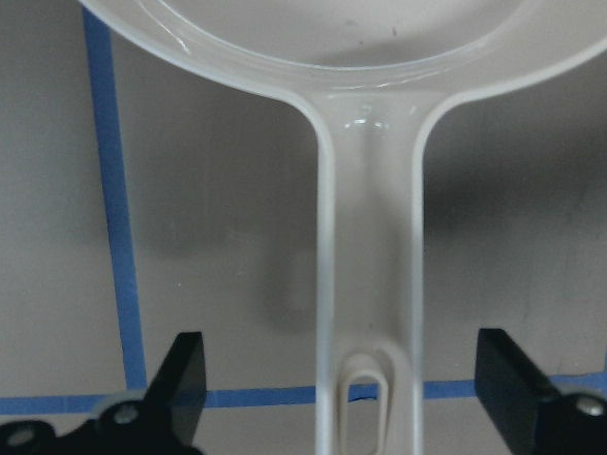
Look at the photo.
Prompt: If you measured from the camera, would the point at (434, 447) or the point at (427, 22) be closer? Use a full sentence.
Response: Of the point at (434, 447) and the point at (427, 22), the one in front from the camera's view is the point at (427, 22).

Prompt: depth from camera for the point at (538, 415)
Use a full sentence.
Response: Along the camera's viewing axis, the point at (538, 415) is 4.3 inches out.

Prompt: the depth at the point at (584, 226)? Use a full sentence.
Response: Looking through the camera, the point at (584, 226) is about 8.7 inches away.

